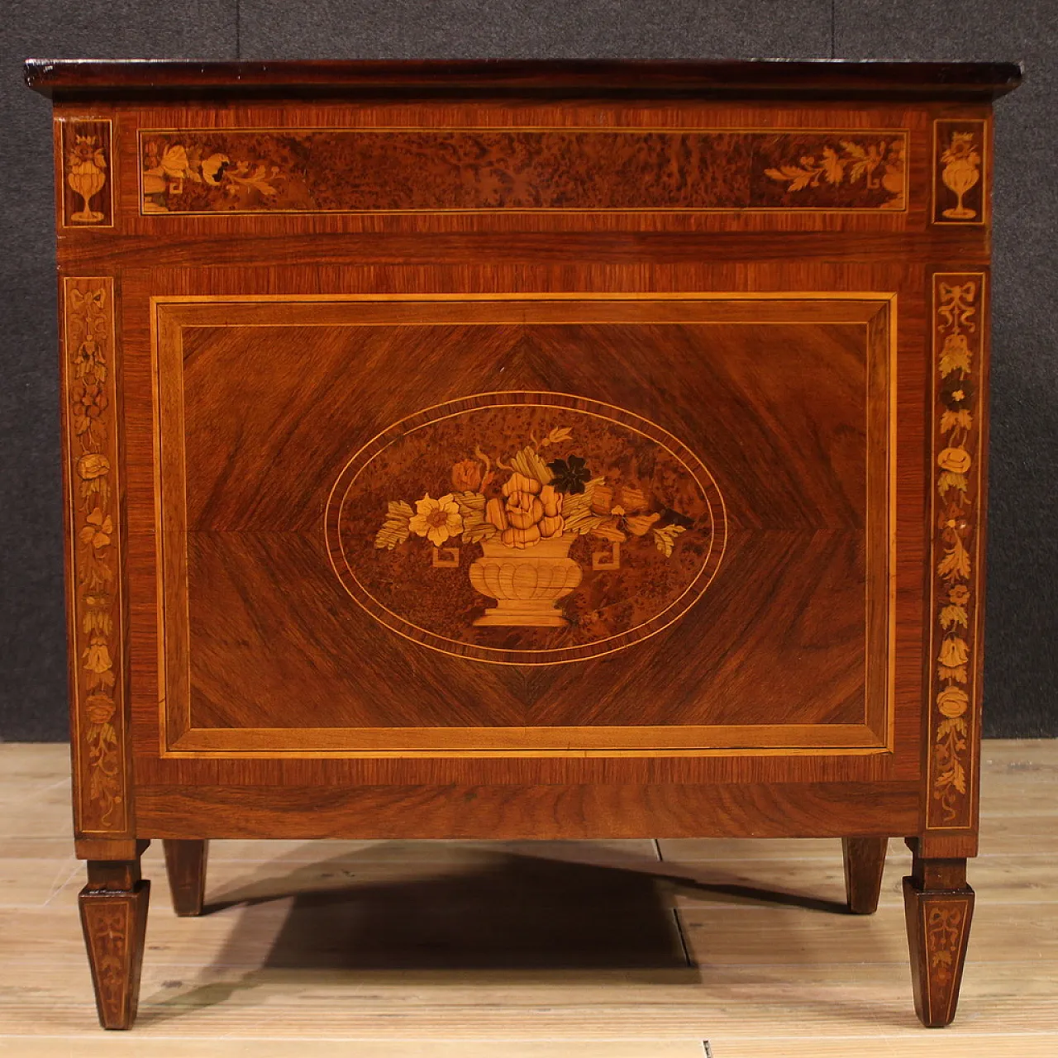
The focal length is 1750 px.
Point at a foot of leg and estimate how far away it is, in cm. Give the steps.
Position in the image: (114, 936)
Endpoints: (114, 860), (116, 1027)
Span in the image = √((116 - 114)² + (1027 - 860)²) = 167 px
True span ≈ 13.9 cm
Distance = focal length · true span / span in the image = 1750 · 13.9 / 167 = 145.7 cm
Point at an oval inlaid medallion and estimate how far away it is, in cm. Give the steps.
Position in the image: (525, 528)
Endpoints: (325, 521), (725, 531)
Span in the image = √((725 - 325)² + (531 - 521)²) = 400 px
True span ≈ 32.4 cm
Distance = focal length · true span / span in the image = 1750 · 32.4 / 400 = 141.8 cm
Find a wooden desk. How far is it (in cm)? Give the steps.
Position in the image: (524, 461)
Endpoints: (64, 446), (983, 469)
Span in the image = √((983 - 64)² + (469 - 446)²) = 919 px
True span ≈ 73.9 cm
Distance = focal length · true span / span in the image = 1750 · 73.9 / 919 = 140.7 cm
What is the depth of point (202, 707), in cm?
142.6
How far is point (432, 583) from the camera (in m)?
1.42
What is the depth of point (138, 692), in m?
1.42
